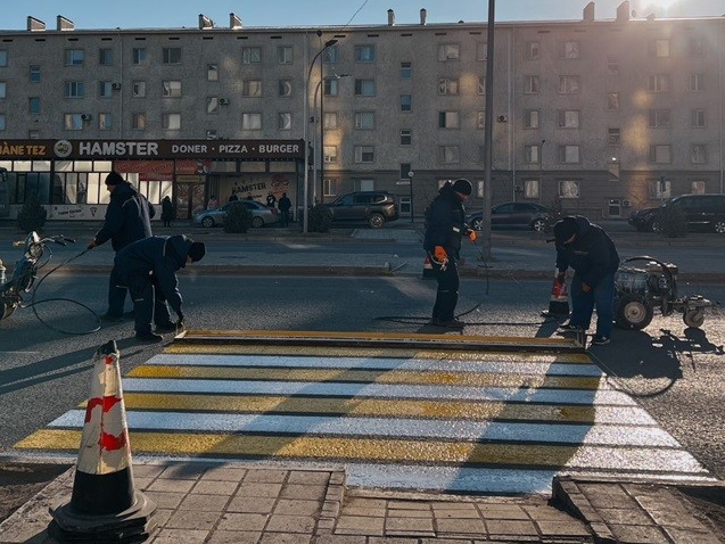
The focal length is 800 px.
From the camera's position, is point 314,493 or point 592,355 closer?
point 314,493

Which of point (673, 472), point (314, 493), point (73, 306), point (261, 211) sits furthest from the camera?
point (261, 211)

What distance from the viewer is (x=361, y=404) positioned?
21.9ft

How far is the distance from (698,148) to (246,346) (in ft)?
173

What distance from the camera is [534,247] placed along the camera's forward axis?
1074 inches

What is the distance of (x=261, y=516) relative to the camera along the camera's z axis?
3926mm

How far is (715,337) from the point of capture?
1027 centimetres

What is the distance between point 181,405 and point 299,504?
2.73 meters

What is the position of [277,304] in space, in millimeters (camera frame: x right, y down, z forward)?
(-1364, 517, 12632)

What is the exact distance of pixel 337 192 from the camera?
55.6m

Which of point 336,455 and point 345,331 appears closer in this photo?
point 336,455

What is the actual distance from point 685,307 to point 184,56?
171 ft

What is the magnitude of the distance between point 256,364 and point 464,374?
2094 mm

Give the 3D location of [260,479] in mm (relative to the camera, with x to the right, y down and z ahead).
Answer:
(-580, 1175, 4474)

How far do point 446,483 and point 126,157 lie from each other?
1640 inches

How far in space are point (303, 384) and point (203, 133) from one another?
52.2 metres

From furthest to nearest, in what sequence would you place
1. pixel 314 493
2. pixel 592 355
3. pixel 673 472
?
1. pixel 592 355
2. pixel 673 472
3. pixel 314 493

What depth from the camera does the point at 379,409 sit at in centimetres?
655

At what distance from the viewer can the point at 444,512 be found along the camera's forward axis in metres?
4.12

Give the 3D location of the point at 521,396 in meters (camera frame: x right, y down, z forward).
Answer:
(1.38, 1.09, 7.05)

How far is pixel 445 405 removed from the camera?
669 cm

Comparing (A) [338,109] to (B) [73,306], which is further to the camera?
(A) [338,109]

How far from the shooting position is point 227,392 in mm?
6983
